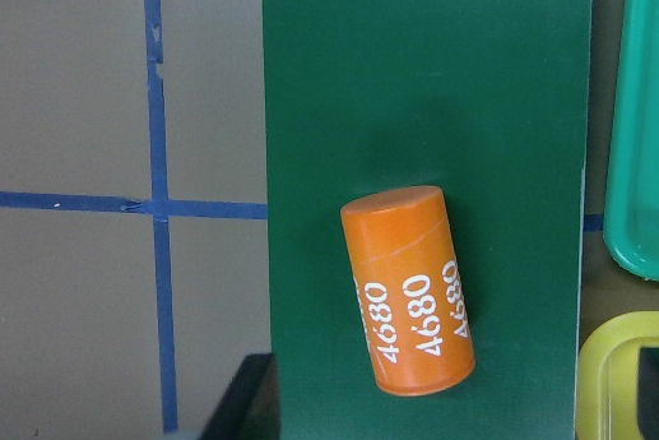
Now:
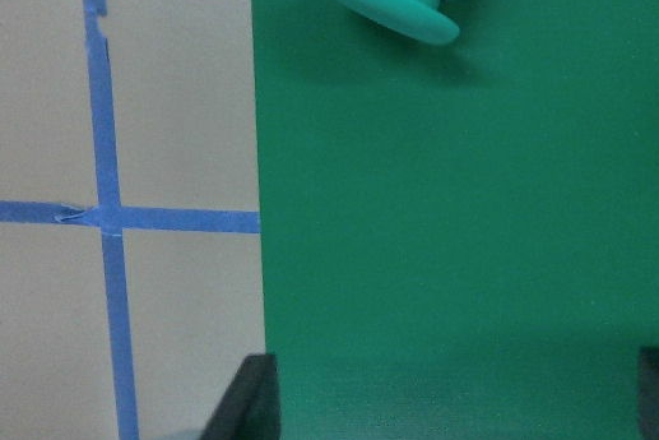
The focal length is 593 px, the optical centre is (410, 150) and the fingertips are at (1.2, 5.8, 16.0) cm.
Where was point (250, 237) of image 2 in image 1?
[263, 223]
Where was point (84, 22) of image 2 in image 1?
[147, 67]
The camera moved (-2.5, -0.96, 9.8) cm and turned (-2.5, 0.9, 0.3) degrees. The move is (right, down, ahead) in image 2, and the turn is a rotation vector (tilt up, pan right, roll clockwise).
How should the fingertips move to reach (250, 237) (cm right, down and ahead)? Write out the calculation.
Same point in image 1: (263, 223)
Lens distortion: small
Without the rotation = (263, 223) rotated by (2.5, -0.9, -0.3) degrees = (254, 198)
Parallax in y = 198 - 237 = -39 px
Pixels from centre = 198 - 150 = 48 px
Depth = (focal length · move down - pixels from centre · move ahead) / parallax = (593 · (-0.96) - 48 · 9.8) / (-39) = (-569.28 - 470.4) / (-39) = -1039.68 / (-39) = 26.7 cm
Right of the camera = (x - centre x) · depth / focal length = (250 - 410) · 26.7 / 593 = -7.2 cm
Down from the camera = (y - centre y) · depth / focal length = (237 - 150) · 26.7 / 593 = 3.9 cm
From the fingertips = (right, down, depth) - fingertips = (-7.2, 3.9, 26.7) - (1.2, 5.8, 16.0) = (-8.4, -1.9, 10.7) cm
Would the fingertips close on that exact spot? no
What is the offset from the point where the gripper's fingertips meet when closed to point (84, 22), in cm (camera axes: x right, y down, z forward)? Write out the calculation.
Same point in image 1: (147, 67)
Lens distortion: small
Without the rotation = (147, 67) rotated by (2.5, -0.9, -0.3) degrees = (133, 41)
Parallax in x = 133 - 84 = 49 px
Pixels from centre = 133 - 410 = -277 px
Depth = (focal length · move right - pixels from centre · move ahead) / parallax = (593 · (-2.5) - (-277) · 9.8) / 49 = (-1482.5 - (-2714.6)) / 49 = 1232.1 / 49 = 25.1 cm
Right of the camera = (x - centre x) · depth / focal length = (84 - 410) · 25.1 / 593 = -13.8 cm
Down from the camera = (y - centre y) · depth / focal length = (22 - 150) · 25.1 / 593 = -5.4 cm
From the fingertips = (right, down, depth) - fingertips = (-13.8, -5.4, 25.1) - (1.2, 5.8, 16.0) = (-15.0, -11.2, 9.1) cm
Would the fingertips close on that exact spot? no
